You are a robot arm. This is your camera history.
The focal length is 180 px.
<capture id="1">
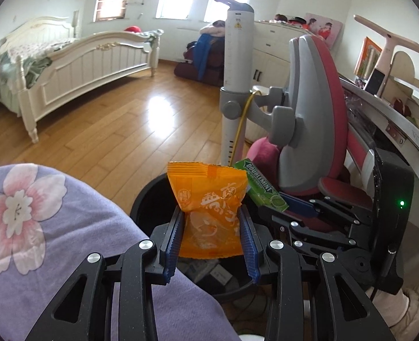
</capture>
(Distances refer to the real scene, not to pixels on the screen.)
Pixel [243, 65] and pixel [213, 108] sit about 136.0 centimeters from each other.
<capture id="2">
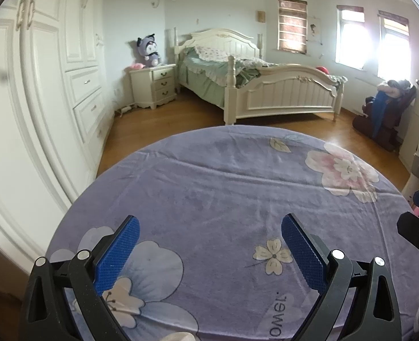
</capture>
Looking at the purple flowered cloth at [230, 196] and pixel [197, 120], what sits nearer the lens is the purple flowered cloth at [230, 196].
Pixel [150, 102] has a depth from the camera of 228.5 centimeters.
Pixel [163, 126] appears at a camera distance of 179.4 centimeters.
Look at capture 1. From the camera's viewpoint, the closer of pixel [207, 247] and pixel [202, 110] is pixel [207, 247].
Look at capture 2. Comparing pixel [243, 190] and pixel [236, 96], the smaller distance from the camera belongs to pixel [243, 190].
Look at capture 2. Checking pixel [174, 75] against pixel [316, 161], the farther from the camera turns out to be pixel [174, 75].
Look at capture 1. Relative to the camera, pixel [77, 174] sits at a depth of 78.4 centimeters.
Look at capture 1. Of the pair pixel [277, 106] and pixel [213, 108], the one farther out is pixel [213, 108].
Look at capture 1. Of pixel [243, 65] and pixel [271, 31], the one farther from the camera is pixel [271, 31].
